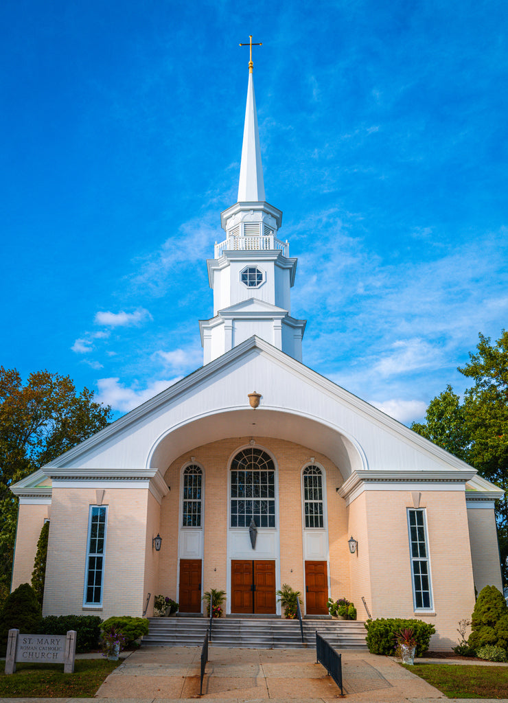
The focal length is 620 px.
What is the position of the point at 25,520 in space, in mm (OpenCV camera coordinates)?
(-8577, 6358, 23453)

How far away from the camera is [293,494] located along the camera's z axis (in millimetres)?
23844

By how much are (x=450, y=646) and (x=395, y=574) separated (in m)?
2.51

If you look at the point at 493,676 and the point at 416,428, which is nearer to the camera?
the point at 493,676

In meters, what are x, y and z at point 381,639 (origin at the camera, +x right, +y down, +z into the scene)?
(3.54, 7.99, 17.33)

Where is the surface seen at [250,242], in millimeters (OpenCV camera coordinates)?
(-189, -5437, 31188)

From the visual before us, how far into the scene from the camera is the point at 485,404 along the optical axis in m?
30.4

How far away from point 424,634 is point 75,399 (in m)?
23.5

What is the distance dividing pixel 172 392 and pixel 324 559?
846 centimetres

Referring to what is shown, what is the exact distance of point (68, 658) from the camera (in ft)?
46.6

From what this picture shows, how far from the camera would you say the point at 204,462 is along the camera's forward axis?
24.1m

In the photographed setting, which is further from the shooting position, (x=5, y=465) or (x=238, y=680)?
(x=5, y=465)

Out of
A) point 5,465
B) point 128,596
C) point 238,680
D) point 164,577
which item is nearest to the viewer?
point 238,680

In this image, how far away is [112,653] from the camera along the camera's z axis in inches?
625

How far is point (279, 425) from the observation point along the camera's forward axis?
22.7 metres

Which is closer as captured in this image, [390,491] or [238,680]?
[238,680]

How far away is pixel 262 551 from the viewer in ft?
76.3

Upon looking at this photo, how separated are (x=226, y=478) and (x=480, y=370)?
49.0 ft

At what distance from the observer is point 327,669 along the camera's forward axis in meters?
14.8

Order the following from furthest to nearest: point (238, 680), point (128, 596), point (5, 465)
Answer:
point (5, 465)
point (128, 596)
point (238, 680)

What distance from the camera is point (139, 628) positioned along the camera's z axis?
57.2ft

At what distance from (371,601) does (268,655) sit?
3909 millimetres

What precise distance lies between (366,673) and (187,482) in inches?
423
